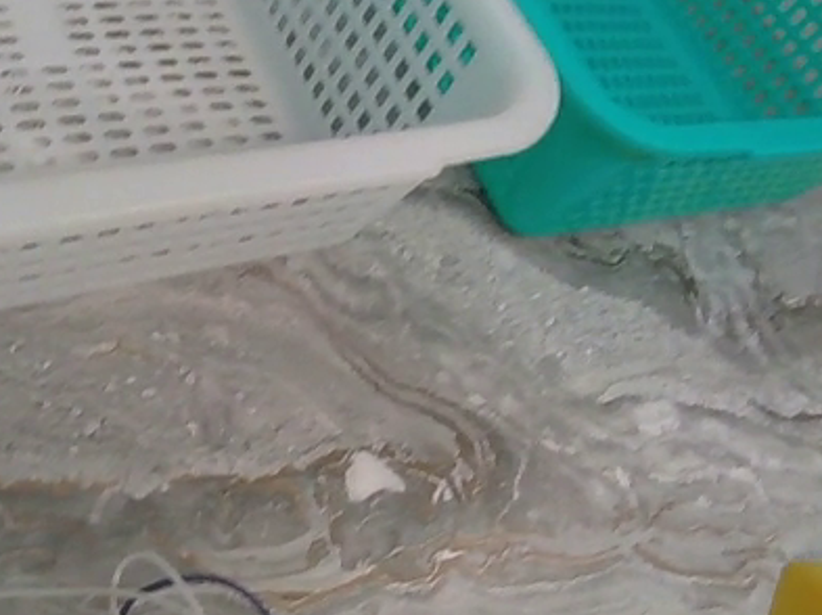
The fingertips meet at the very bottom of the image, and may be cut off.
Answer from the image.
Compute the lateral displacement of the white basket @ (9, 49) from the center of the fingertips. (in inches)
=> left by 5.7 inches
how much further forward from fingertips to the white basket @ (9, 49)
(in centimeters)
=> 27.8 centimeters
